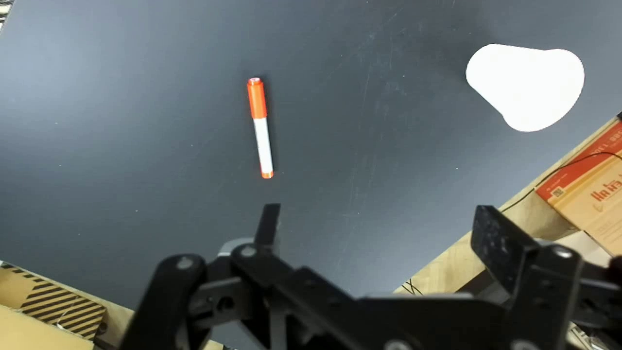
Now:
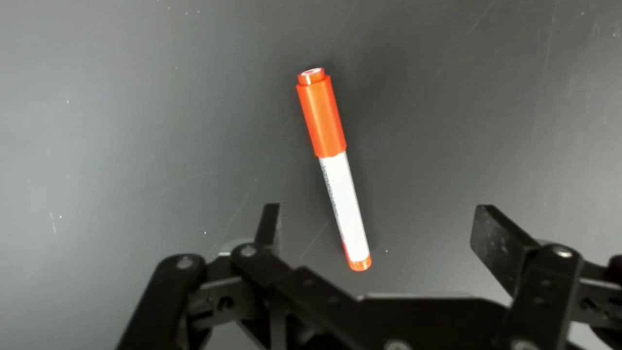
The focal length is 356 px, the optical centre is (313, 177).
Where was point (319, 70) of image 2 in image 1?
[258, 79]
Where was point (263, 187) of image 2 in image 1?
[224, 128]
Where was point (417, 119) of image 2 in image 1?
[303, 109]
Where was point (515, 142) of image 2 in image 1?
[350, 129]
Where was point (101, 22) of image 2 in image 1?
[164, 40]
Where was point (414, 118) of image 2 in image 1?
[302, 109]
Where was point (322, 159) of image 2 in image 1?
[255, 120]
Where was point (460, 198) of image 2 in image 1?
[322, 152]
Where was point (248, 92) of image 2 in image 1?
[225, 82]
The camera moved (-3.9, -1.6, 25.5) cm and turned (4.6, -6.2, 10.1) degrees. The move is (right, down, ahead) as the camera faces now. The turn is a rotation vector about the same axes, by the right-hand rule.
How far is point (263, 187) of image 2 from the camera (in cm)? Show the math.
Match in image 1: (224, 128)
Lens distortion: small
Corrected for the turn = (224, 128) rotated by (-4.6, 6.2, -10.1) degrees = (260, 170)
Shift in y = 170 - 187 = -17 px
Pixels from centre = 170 - 177 = -7 px
Depth = (focal length · move down - pixels from centre · move ahead) / shift = (356 · (-1.6) - (-7) · 25.5) / (-17) = (-569.6 - (-178.5)) / (-17) = -391.1 / (-17) = 23.0 cm
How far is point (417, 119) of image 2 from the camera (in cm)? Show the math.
Match in image 1: (303, 109)
Lens distortion: small
Corrected for the turn = (303, 109) rotated by (-4.6, 6.2, -10.1) degrees = (332, 137)
Shift in x = 332 - 417 = -85 px
Pixels from centre = 332 - 313 = 19 px
Depth = (focal length · move right - pixels from centre · move ahead) / shift = (356 · (-3.9) - 19 · 25.5) / (-85) = (-1388.4 - 484.5) / (-85) = -1872.9 / (-85) = 22.0 cm
